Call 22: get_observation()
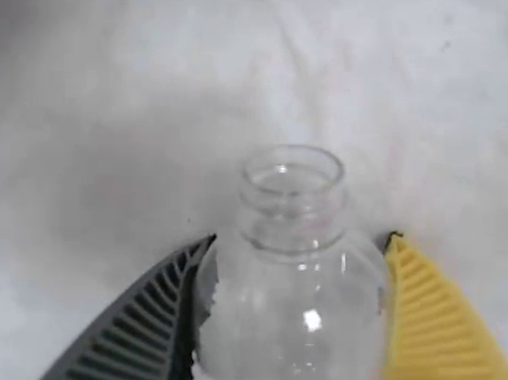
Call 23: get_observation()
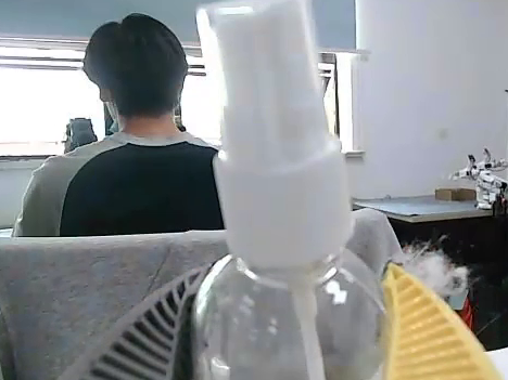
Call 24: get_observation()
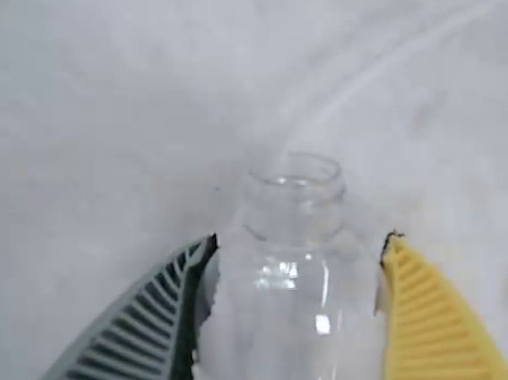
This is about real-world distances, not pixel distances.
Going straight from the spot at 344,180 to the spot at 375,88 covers 2.6 centimeters.
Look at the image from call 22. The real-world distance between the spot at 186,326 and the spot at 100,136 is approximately 5.3 centimeters.
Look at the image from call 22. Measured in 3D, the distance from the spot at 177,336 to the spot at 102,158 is 5.3 centimeters.
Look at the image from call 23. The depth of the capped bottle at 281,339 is 9.4 centimeters.
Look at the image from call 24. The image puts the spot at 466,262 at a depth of 13.8 centimeters.
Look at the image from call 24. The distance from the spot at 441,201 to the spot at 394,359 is 5.9 centimeters.
